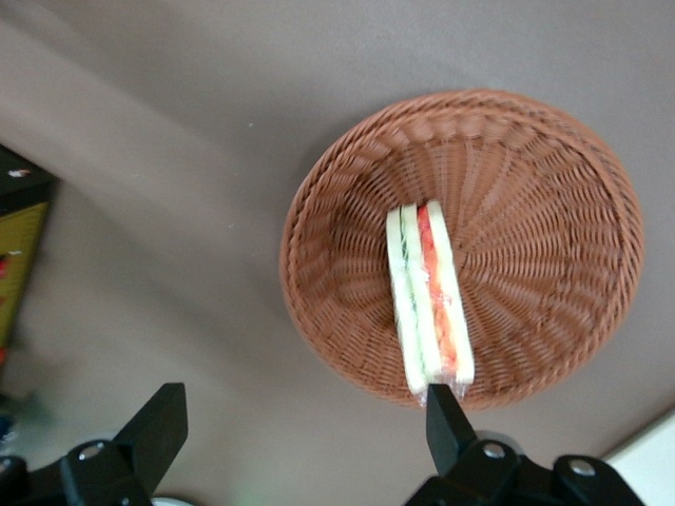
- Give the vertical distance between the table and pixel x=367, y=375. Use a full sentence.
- Pixel x=367, y=375 is 4.6 centimeters above the table.
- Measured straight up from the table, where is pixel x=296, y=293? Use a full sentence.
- Relative to the table, the height of pixel x=296, y=293 is 5.1 centimeters.
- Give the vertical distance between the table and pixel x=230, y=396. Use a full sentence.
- Pixel x=230, y=396 is 0.0 centimeters above the table.
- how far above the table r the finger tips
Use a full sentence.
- To bring its tips level with the table, the hand must descend 24.5 centimeters.
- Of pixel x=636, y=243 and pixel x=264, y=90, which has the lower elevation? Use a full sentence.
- Of pixel x=636, y=243 and pixel x=264, y=90, pixel x=264, y=90 is lower.
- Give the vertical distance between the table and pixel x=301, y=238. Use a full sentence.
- Pixel x=301, y=238 is 4.7 centimeters above the table.
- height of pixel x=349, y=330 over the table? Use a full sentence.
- Relative to the table, the height of pixel x=349, y=330 is 2.5 centimeters.
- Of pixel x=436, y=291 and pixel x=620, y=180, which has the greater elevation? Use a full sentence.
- Of pixel x=436, y=291 and pixel x=620, y=180, pixel x=436, y=291 is higher.
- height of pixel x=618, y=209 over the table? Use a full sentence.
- Measured up from the table, pixel x=618, y=209 is at 5.6 centimeters.
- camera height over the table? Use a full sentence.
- The lens's height over the table is 37.2 centimeters.
